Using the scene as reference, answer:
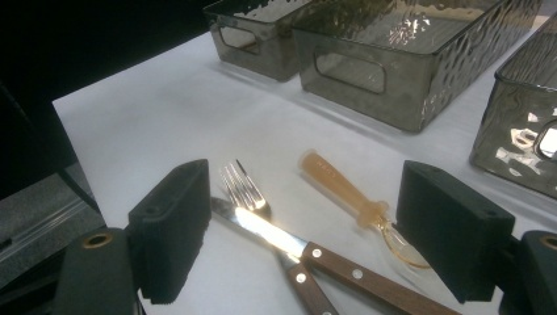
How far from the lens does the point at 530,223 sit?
18.2cm

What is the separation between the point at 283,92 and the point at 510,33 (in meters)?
0.250

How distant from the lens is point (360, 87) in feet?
0.885

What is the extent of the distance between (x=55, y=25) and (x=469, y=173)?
1.317 m

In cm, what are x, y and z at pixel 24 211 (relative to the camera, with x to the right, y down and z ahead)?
(-113.3, 24.3, 126.5)

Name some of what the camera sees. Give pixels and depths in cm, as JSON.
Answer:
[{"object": "knife", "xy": [309, 252], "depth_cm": 18.4}]

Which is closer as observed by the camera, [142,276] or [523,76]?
[142,276]

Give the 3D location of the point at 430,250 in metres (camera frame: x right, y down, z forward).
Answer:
(0.045, 0.028, 0.084)

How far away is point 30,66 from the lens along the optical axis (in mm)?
1036

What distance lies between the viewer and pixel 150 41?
1.187 meters

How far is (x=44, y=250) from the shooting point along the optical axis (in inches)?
43.20

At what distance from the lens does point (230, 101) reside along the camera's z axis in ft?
1.182

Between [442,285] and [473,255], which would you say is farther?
[442,285]

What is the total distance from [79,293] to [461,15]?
19.75 inches

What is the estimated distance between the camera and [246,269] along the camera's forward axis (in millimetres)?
197

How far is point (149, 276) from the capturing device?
67mm

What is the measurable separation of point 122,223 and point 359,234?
199 mm

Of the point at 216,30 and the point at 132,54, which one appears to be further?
the point at 132,54
